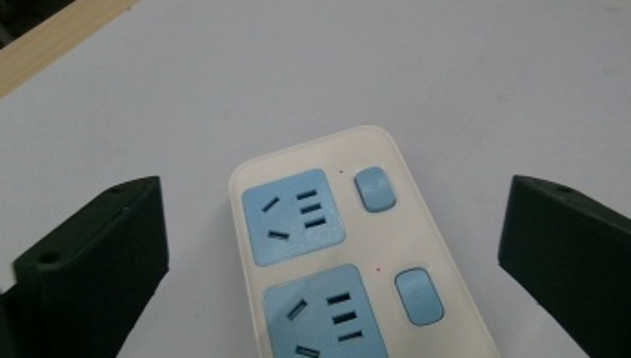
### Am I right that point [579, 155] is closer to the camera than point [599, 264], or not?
No

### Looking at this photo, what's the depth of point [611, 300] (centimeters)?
7.1 centimetres

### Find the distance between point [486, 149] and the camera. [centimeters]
18.7 centimetres

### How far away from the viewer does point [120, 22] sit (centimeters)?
28.3 centimetres

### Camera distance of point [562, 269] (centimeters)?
8.2 centimetres

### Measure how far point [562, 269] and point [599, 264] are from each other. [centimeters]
0.9 centimetres

